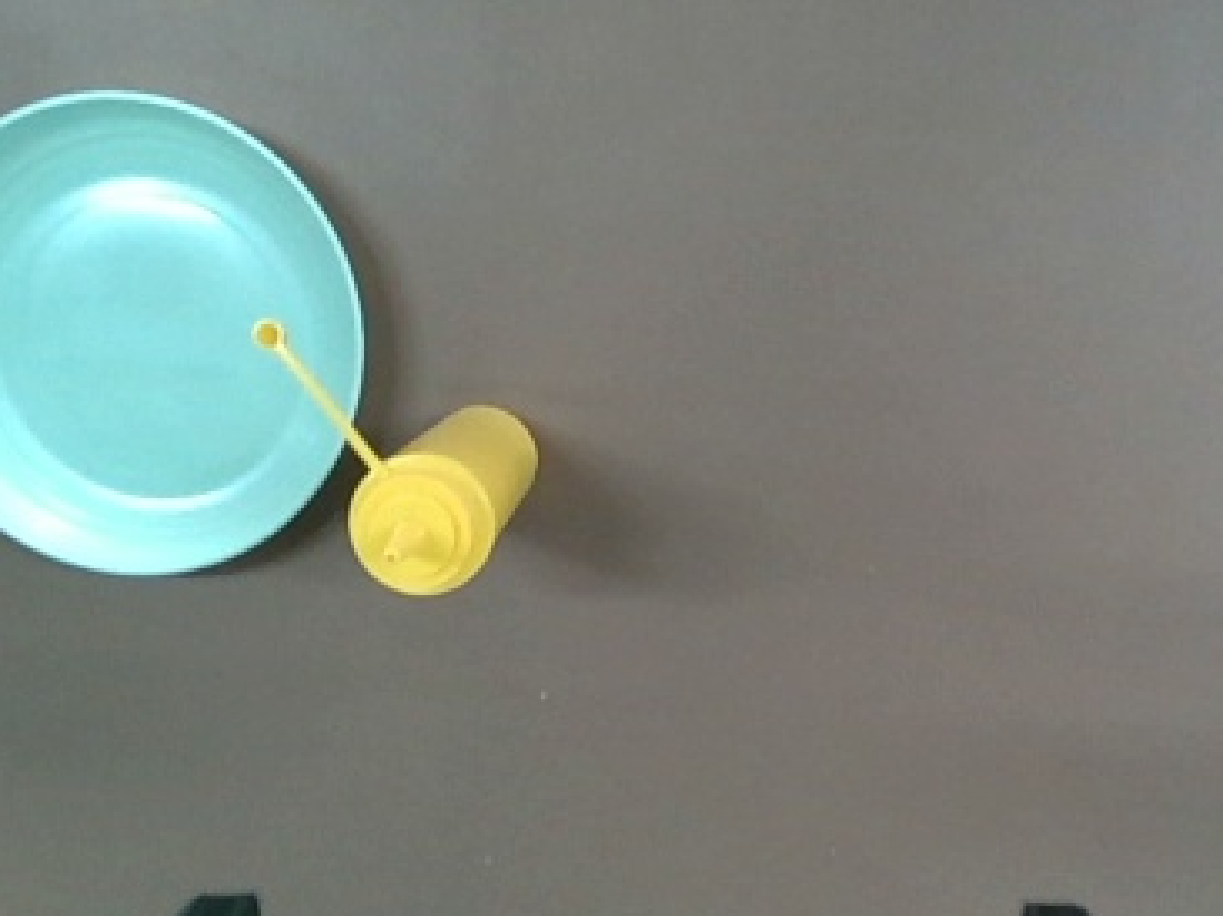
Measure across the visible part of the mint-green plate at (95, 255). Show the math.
True size ≈ 19.8 cm
Edges: (125, 95), (125, 573)
Size in the image = 573 - 95 = 478 px
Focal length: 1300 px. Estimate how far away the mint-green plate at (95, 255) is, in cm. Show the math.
Depth = focal length · true size / size in the image = 1300 · 19.8 / 478 = 53.8 cm
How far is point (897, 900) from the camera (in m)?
0.591
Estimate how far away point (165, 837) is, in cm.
59.0
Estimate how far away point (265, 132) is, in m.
0.542
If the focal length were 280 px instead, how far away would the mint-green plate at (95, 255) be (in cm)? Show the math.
Depth = focal length · true size / size in the image = 280 · 19.8 / 478 = 11.6 cm
